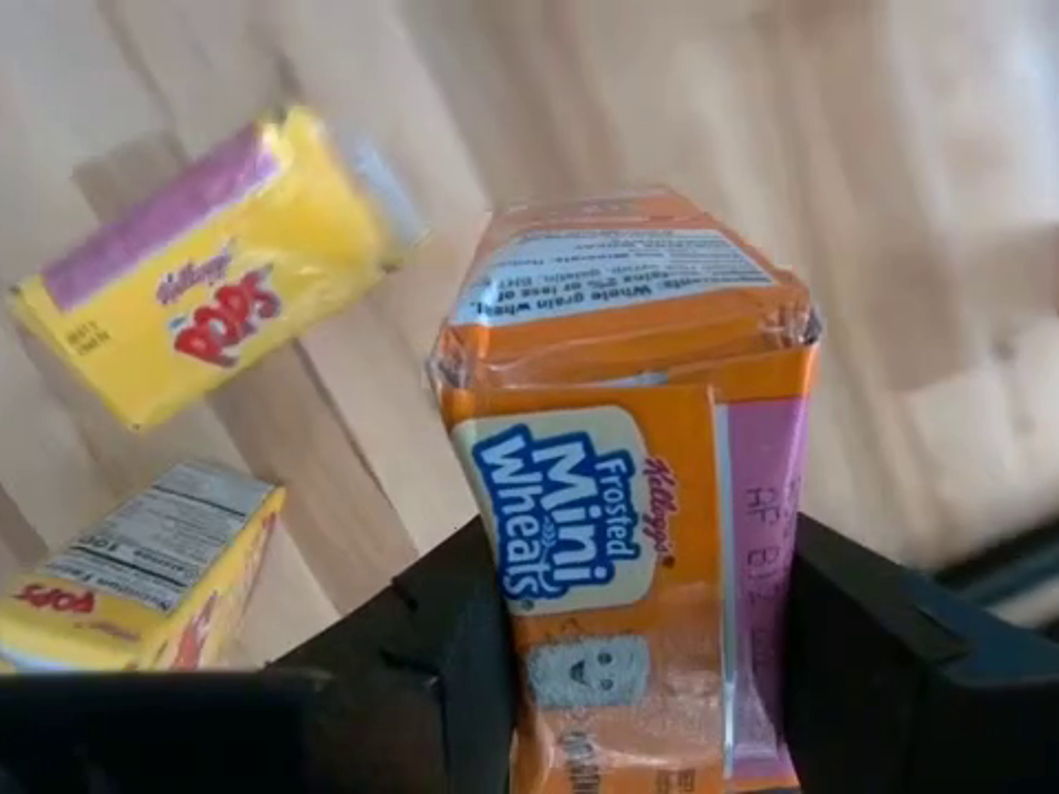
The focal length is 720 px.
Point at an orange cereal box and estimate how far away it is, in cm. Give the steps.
Location: (629, 345)
Edges: (475, 491), (797, 491)
Size in pixels = 797 - 475 = 322 px
True size ≈ 3.4 cm
Depth = focal length × true size / size in pixels = 720 × 3.4 / 322 = 7.6 cm
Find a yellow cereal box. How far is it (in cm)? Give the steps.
Location: (270, 234)
Edges: (165, 189), (275, 346)
Size in pixels = √((275 - 165)² + (346 - 189)²) = 192 px
True size ≈ 3.9 cm
Depth = focal length × true size / size in pixels = 720 × 3.9 / 192 = 14.6 cm
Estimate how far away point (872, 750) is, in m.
0.067
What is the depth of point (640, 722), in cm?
8.5
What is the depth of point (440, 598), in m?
0.071
